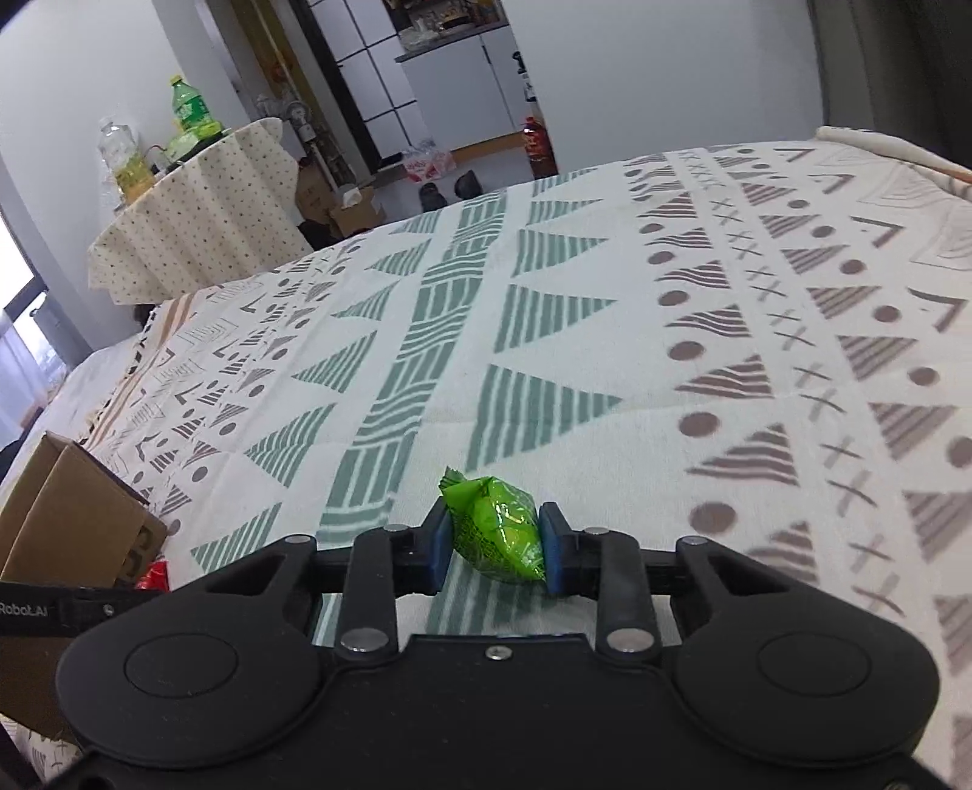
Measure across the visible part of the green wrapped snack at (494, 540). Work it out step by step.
Real span ≈ 3.2 cm
Opposite edges: (484, 477), (501, 581)
Span in pixels = √((501 - 484)² + (581 - 477)²) = 105 px
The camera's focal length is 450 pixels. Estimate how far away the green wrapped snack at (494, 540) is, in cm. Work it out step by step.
Depth = focal length × real span / span in pixels = 450 × 3.2 / 105 = 13.7 cm
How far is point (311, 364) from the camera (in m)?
0.35
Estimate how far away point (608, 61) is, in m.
1.04
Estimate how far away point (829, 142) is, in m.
0.33
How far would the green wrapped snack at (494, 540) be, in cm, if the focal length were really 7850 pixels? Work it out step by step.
Depth = focal length × real span / span in pixels = 7850 × 3.2 / 105 = 239.2 cm
